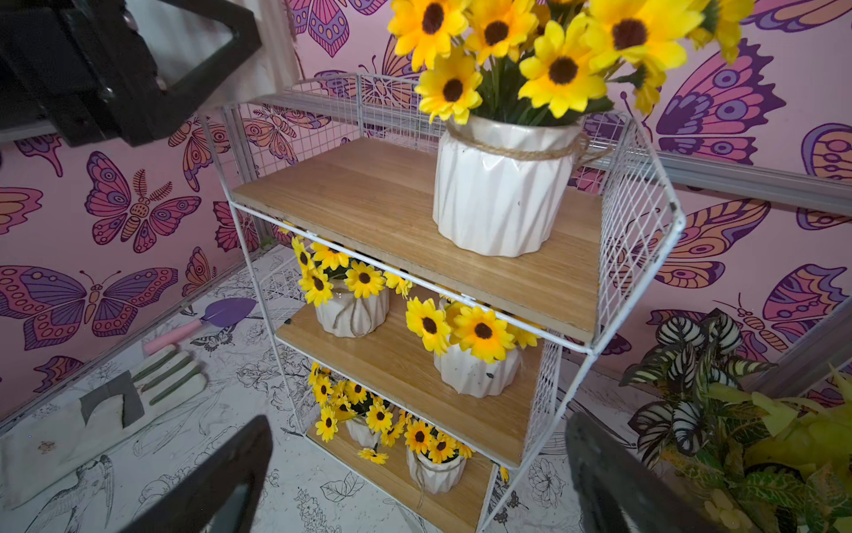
On which side, left or right, of the fingers is the shelves at (x=368, y=193)? Tell me briefly.
My answer: left.

Tell me the along-axis distance from the gripper's tips to the shelves at (x=368, y=193). Tell me briefly.
The shelves at (x=368, y=193): 20.3 cm.

How far vertically does the shelves at (x=368, y=193) sit from the gripper's forward line, in the gripper's own frame? Tell me briefly.
Just 1.9 cm up.

